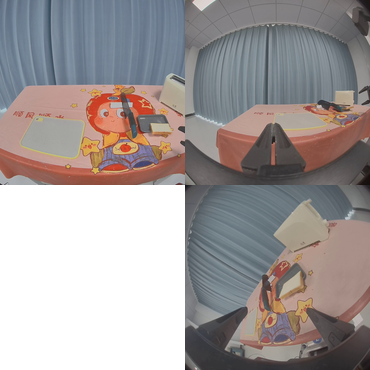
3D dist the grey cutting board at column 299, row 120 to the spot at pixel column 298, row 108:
24.9 cm.
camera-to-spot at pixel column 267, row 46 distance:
120.5 cm.
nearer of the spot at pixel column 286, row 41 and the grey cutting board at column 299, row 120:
The grey cutting board at column 299, row 120.
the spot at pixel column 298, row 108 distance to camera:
53.7 cm.
